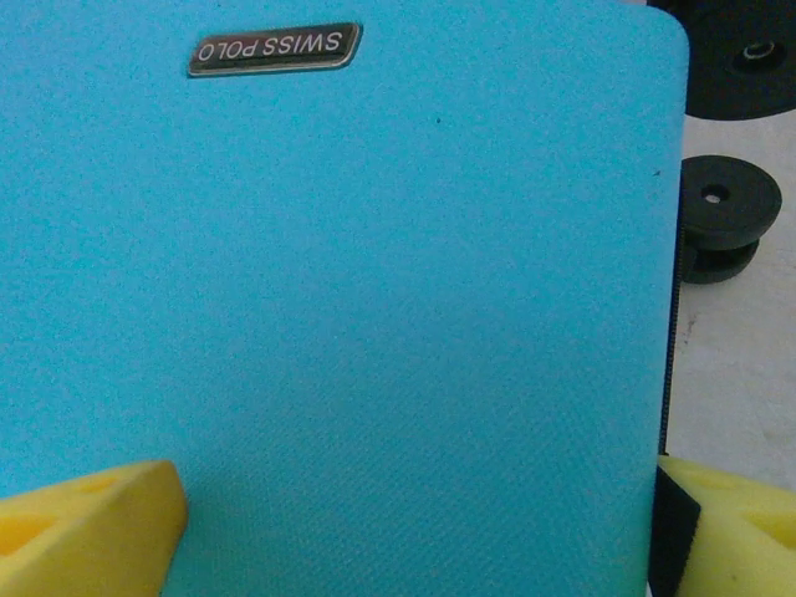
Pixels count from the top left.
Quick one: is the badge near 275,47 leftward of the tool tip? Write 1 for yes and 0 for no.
1
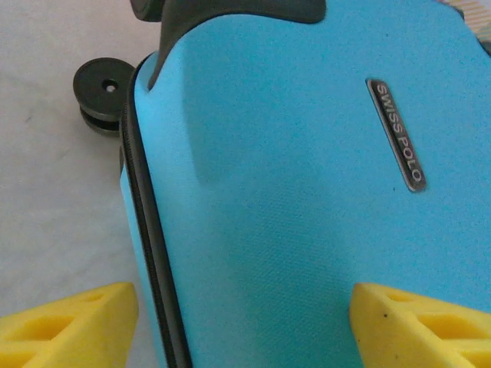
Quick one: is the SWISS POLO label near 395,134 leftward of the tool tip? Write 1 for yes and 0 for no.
0
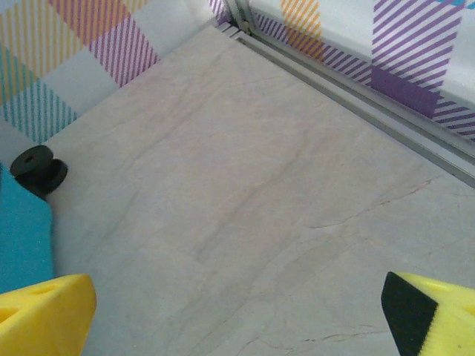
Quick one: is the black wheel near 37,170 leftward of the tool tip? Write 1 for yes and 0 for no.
1
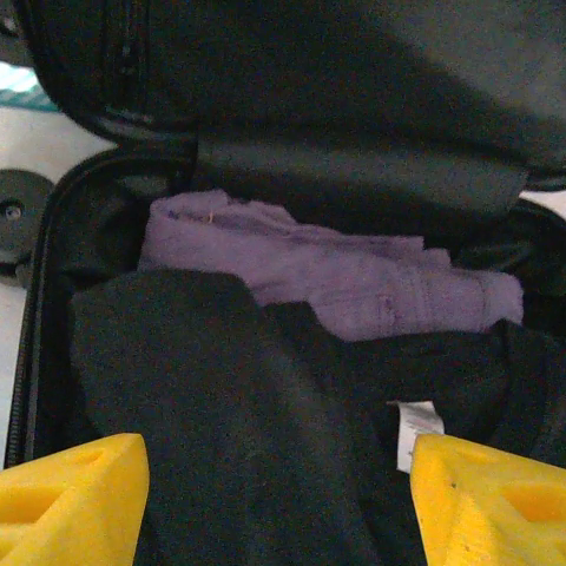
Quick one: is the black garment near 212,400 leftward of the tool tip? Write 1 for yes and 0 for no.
1
